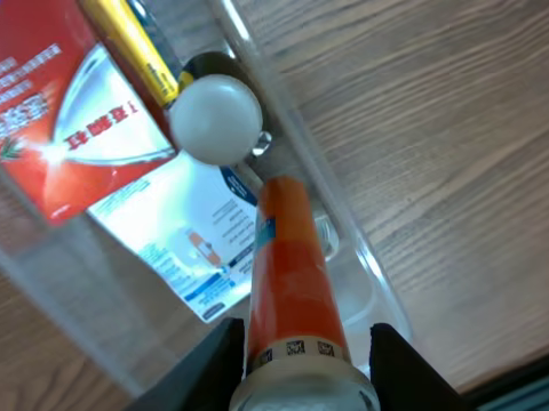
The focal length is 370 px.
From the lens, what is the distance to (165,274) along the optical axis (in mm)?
221

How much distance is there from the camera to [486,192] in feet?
0.849

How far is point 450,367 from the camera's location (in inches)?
12.39

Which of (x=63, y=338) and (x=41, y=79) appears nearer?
(x=41, y=79)

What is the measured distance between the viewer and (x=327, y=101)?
234 mm

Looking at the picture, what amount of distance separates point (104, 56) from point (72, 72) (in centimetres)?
1.5

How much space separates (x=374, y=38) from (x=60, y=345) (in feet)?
1.020

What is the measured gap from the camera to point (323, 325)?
0.093 m

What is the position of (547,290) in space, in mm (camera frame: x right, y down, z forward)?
(228, 71, 290)

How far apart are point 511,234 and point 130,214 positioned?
269 millimetres

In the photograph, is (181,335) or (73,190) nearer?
(73,190)

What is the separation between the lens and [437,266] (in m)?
0.279

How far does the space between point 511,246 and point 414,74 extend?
0.157 meters

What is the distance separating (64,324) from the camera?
28.4 cm

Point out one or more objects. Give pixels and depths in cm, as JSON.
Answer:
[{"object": "white leaflet", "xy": [183, 244], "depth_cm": 21.6}, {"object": "red-and-white packet", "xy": [41, 114], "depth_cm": 16.7}, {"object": "white round cap", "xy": [214, 118], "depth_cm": 12.3}, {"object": "yellow stick", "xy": [137, 51], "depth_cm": 18.9}]

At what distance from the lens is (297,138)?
241 millimetres

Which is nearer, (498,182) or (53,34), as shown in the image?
(53,34)

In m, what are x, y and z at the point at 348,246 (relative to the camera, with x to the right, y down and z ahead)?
(0.055, 0.030, 0.270)
